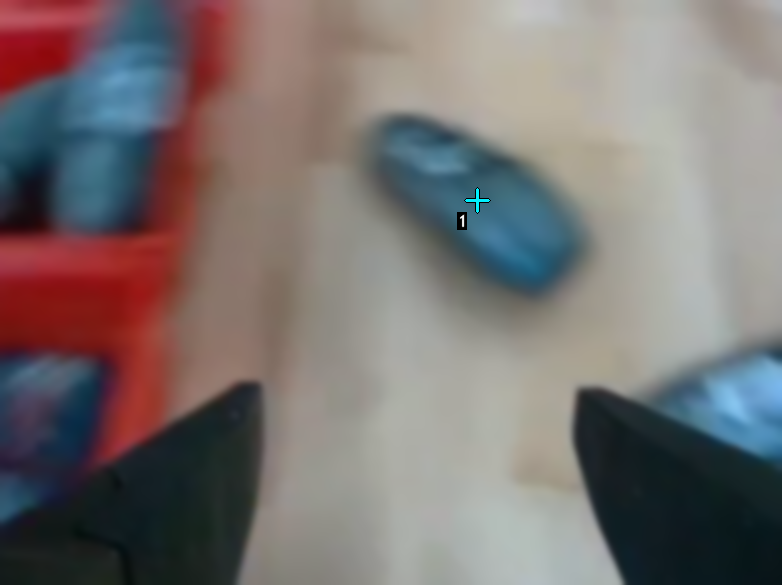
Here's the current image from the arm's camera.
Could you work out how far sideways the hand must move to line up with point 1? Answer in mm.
right 33 mm
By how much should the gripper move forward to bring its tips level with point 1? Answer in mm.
148 mm
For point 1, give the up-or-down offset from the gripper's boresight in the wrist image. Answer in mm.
up 6 mm
